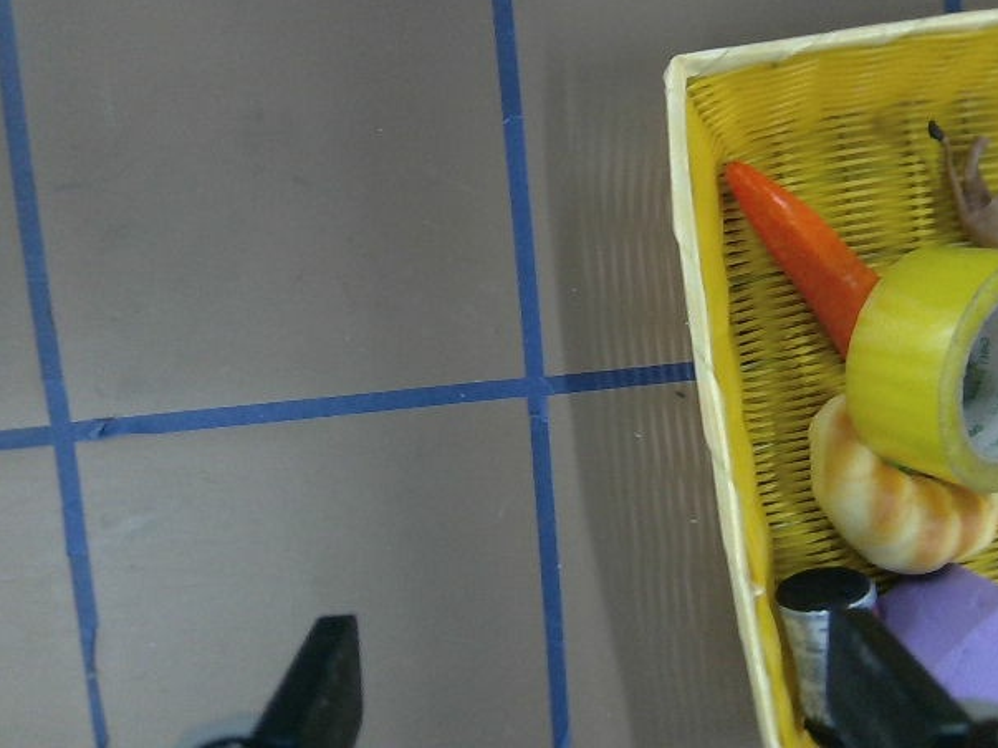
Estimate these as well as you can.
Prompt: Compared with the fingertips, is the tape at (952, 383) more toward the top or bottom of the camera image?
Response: top

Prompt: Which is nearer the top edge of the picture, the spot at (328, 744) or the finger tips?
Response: the finger tips

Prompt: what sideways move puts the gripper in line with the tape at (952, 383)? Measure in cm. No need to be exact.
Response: 16 right

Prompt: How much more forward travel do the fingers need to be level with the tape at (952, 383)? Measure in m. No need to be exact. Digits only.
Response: 0.17

